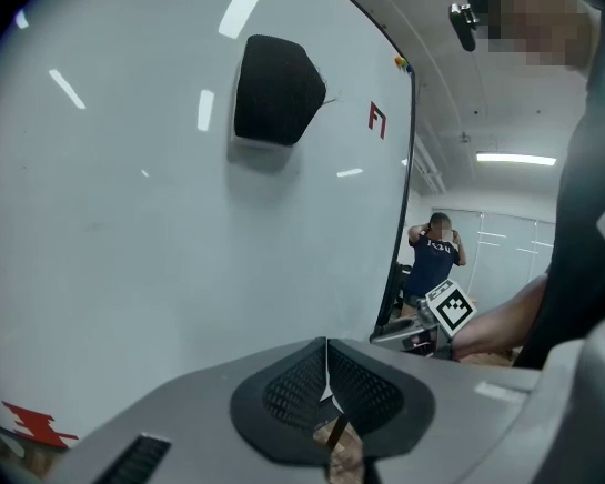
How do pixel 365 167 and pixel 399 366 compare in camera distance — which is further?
pixel 365 167

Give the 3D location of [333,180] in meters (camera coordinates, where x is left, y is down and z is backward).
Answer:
(-0.039, -0.080, -0.209)

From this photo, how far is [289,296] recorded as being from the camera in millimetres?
194

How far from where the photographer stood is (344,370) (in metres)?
0.076

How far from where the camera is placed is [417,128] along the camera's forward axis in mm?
2063

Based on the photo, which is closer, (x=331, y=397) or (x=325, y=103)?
(x=325, y=103)

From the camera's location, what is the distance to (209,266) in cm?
14.2

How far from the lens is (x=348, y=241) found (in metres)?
0.240

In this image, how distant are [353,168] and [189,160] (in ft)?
0.658

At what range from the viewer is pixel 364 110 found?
22.4 cm

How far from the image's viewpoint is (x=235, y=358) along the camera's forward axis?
0.532 feet

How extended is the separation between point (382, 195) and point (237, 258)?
10.14 inches

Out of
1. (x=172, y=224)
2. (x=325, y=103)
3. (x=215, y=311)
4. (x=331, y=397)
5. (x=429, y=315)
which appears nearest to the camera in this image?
(x=172, y=224)

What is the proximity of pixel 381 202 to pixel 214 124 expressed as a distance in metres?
0.266

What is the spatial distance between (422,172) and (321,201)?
324.8 cm

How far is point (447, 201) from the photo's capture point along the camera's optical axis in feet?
8.842

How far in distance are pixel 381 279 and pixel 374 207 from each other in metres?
0.149

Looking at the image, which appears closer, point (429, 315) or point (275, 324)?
point (275, 324)

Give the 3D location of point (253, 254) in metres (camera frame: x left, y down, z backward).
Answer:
(0.049, 0.012, -0.165)

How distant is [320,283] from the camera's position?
0.219m

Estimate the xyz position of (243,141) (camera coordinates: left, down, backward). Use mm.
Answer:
(51, -86, -132)

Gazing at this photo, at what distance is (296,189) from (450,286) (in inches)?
11.42

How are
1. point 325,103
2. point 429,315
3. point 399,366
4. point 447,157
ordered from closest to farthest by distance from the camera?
point 399,366, point 325,103, point 429,315, point 447,157
